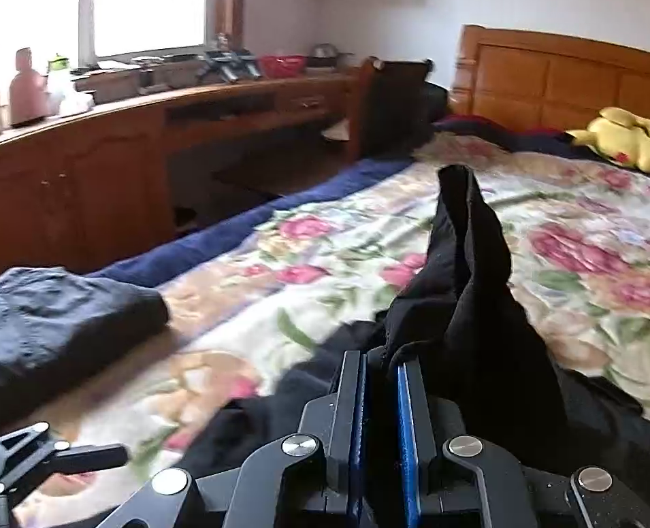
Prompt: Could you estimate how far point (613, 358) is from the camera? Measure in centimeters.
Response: 43.8 cm.

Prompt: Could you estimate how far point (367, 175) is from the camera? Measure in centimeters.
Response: 111.9 cm.

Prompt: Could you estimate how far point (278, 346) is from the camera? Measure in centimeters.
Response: 50.1 cm.

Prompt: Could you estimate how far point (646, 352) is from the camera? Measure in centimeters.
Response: 43.9 cm.

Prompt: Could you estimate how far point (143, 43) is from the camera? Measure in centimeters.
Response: 142.9 cm.

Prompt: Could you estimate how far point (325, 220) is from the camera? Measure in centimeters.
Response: 85.0 cm.

